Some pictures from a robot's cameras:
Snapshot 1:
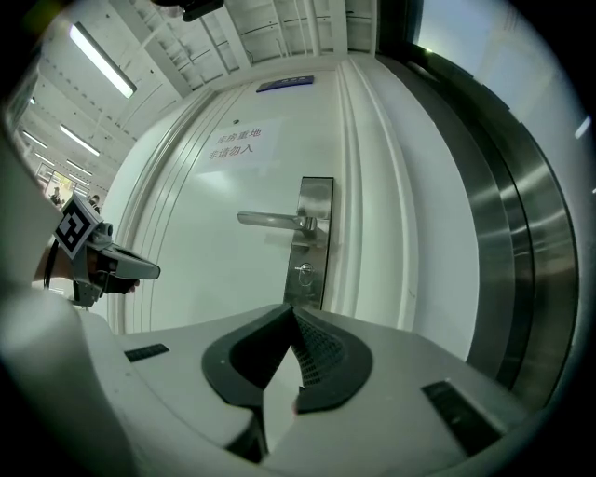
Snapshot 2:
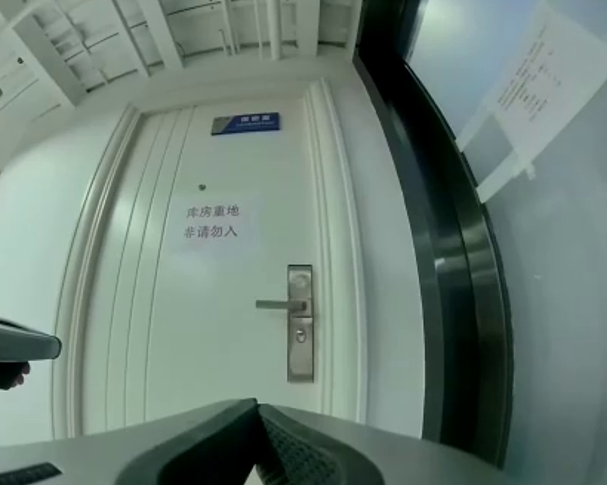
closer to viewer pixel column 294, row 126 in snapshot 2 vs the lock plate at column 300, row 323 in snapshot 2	The lock plate at column 300, row 323 in snapshot 2.
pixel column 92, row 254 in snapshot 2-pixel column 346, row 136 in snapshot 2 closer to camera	Pixel column 92, row 254 in snapshot 2.
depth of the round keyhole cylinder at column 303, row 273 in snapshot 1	24 centimeters.
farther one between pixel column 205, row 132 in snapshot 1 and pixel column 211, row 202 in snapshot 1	Pixel column 205, row 132 in snapshot 1.
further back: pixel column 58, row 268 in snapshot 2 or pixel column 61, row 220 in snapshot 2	Pixel column 61, row 220 in snapshot 2.
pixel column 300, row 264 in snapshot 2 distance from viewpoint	68 centimeters.
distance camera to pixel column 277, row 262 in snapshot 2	68 centimeters.
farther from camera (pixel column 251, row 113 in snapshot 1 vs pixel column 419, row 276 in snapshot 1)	Pixel column 251, row 113 in snapshot 1.
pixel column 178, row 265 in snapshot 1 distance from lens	31 centimeters.
